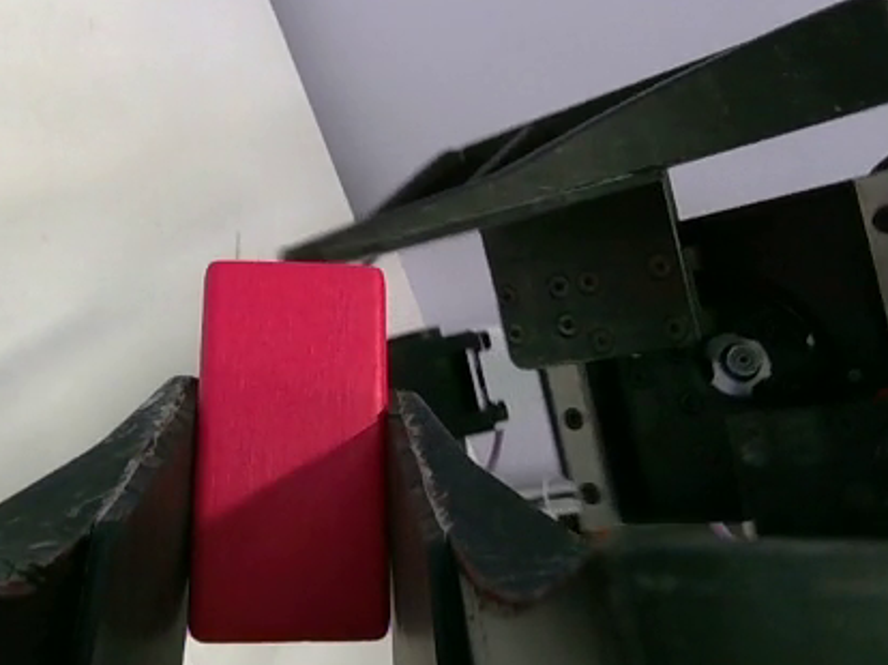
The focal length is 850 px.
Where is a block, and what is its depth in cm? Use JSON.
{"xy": [288, 528], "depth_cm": 12.5}
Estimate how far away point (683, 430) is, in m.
0.21
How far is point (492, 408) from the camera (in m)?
0.54
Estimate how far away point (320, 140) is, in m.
0.80
